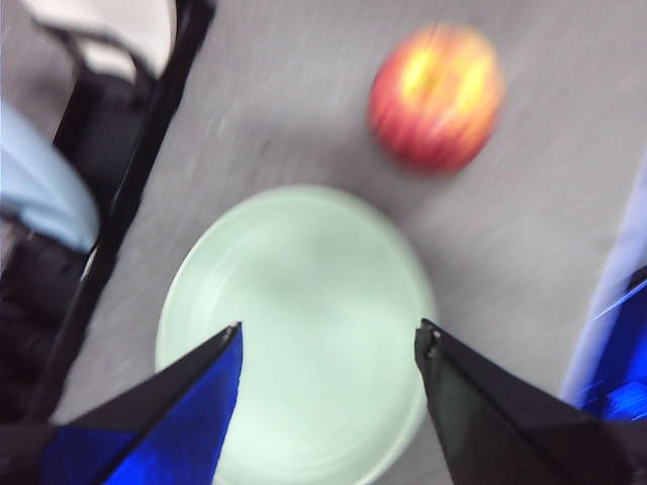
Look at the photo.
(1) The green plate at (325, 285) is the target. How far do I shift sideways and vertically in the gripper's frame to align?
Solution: Left: 0.4 cm, then down: 6.8 cm.
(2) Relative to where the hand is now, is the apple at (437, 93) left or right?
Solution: Right.
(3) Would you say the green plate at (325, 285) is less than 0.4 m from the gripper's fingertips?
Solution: Yes.
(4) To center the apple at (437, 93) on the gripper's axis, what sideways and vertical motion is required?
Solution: Right: 5.4 cm, then up: 6.1 cm.
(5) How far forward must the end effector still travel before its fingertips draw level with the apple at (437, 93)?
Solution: 13.3 cm.
